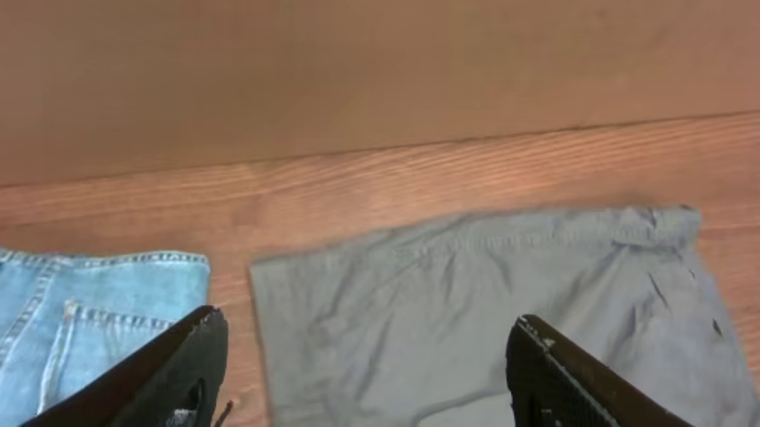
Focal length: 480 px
* **the cloth at (390, 309) z distance from camera (metres):** 0.518
* **side shift to align with the cloth at (390, 309) (metres):** 0.021 to the right
